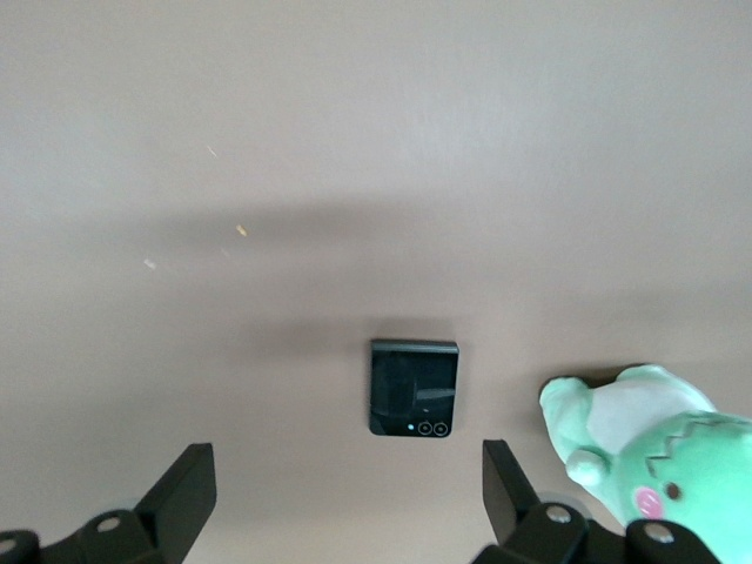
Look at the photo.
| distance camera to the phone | 358mm. |
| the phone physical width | 66mm. |
